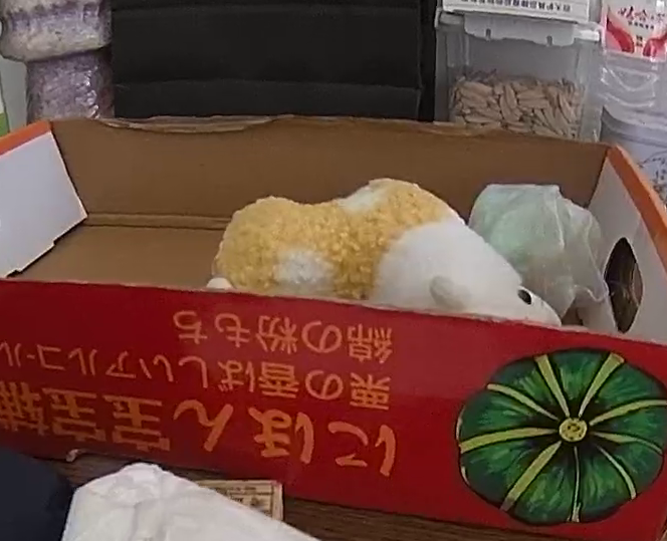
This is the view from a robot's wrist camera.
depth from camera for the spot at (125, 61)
0.604m

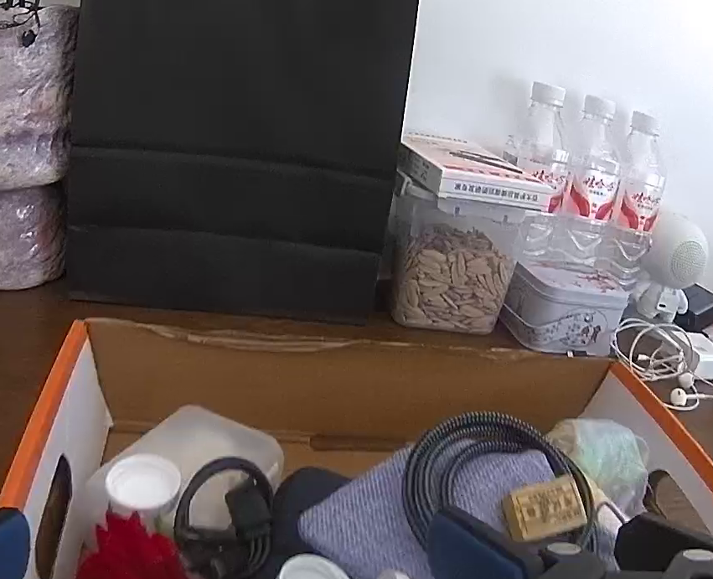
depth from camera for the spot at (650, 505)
0.316m

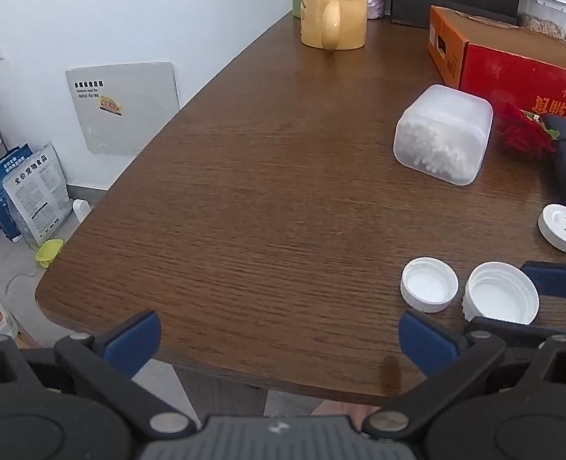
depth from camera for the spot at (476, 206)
0.231m

